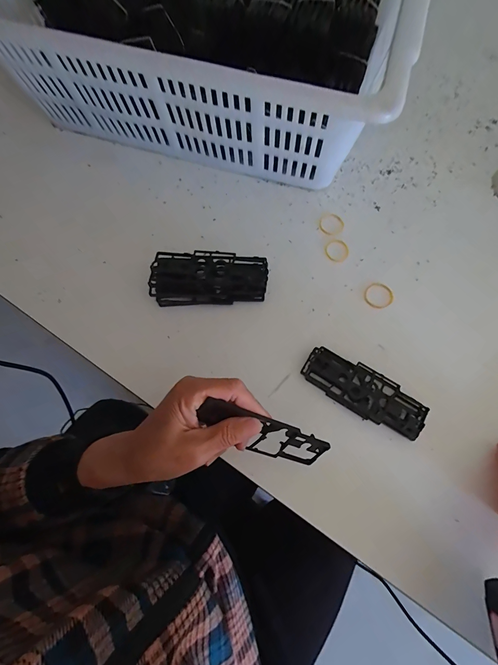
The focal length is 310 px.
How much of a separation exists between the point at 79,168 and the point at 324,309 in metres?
0.401

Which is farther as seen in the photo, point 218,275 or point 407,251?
point 407,251

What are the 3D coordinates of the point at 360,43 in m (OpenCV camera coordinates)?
(0.143, -0.372, 0.395)

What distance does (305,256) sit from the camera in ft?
1.228

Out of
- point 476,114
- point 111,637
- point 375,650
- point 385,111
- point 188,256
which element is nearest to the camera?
point 111,637

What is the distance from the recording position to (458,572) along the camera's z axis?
0.954 ft

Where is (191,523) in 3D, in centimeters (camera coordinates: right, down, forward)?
(-6.7, 22.2, 35.7)

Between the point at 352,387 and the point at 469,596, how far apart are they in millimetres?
208

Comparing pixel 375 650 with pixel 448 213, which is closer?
pixel 448 213

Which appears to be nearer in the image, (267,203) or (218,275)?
(218,275)

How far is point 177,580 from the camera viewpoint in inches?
9.75

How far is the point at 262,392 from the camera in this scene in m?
0.321

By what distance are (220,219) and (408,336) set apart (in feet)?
0.881

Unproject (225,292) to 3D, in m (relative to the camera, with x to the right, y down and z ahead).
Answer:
(-0.026, -0.044, 0.340)

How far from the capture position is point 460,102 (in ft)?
1.531

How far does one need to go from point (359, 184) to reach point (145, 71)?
0.927 ft

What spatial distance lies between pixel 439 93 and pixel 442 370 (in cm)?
43.8

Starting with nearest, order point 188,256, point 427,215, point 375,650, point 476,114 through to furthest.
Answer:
1. point 188,256
2. point 427,215
3. point 476,114
4. point 375,650

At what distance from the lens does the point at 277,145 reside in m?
0.354

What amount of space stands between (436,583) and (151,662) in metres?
0.267

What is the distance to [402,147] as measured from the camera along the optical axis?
0.438 metres

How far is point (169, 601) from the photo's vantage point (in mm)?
234

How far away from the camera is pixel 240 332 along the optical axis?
36.2cm
